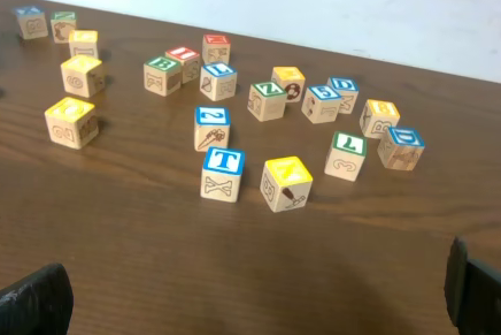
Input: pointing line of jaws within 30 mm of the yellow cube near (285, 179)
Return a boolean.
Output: false
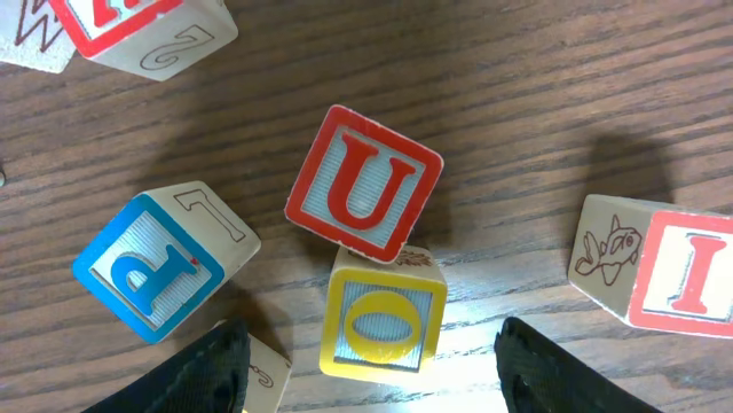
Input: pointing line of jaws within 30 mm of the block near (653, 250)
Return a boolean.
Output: false
